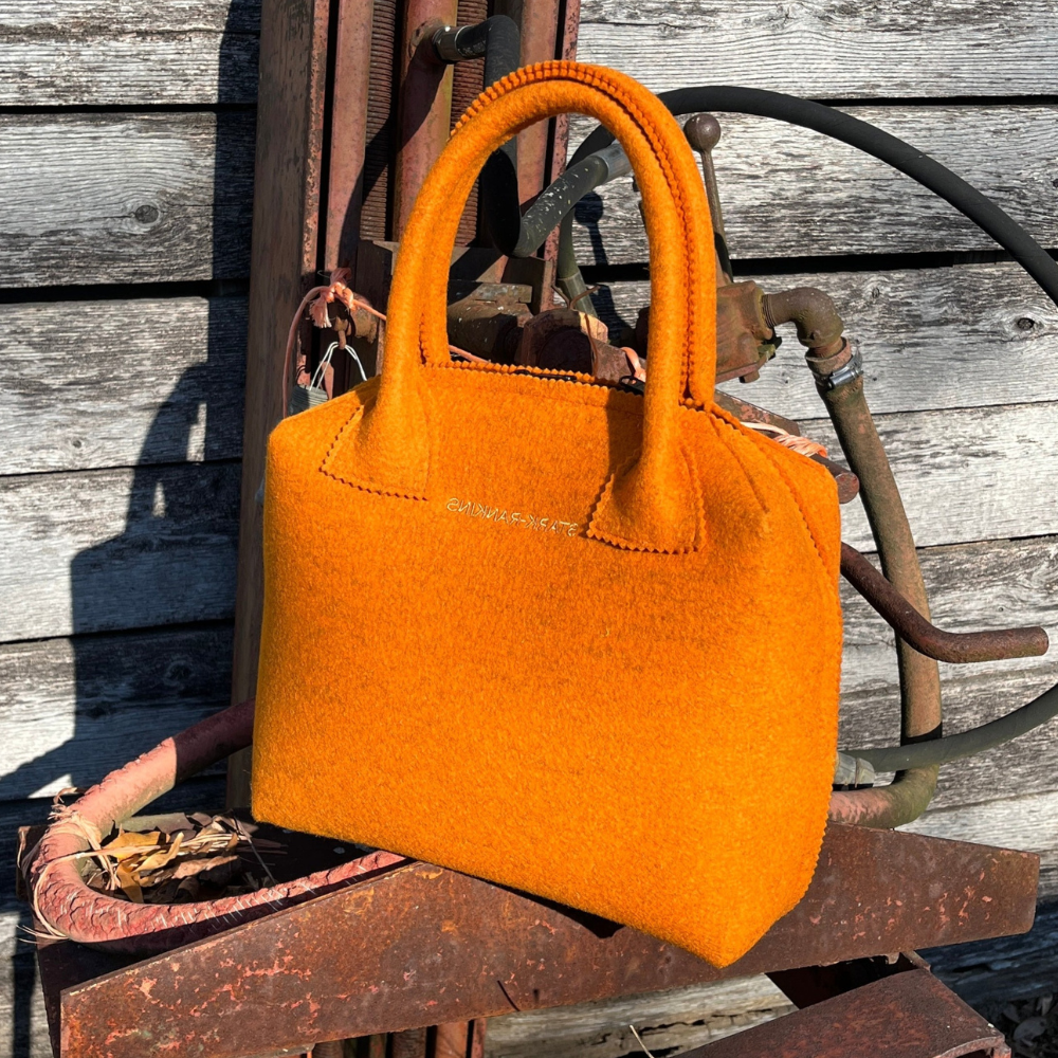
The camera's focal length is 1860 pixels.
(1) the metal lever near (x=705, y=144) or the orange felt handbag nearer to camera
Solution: orange felt handbag
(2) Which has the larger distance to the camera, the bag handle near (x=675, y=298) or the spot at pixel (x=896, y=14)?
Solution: spot at pixel (x=896, y=14)
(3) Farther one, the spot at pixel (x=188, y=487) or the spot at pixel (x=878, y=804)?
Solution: spot at pixel (x=188, y=487)
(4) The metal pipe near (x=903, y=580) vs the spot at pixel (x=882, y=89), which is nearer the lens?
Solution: metal pipe near (x=903, y=580)
